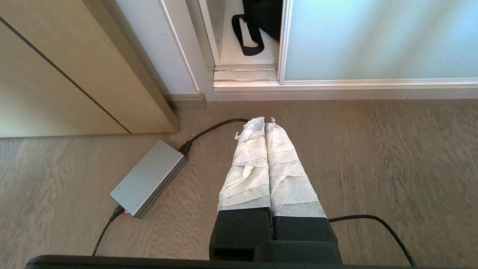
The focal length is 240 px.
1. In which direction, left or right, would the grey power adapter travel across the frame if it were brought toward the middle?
right
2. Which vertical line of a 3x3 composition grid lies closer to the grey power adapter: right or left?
left
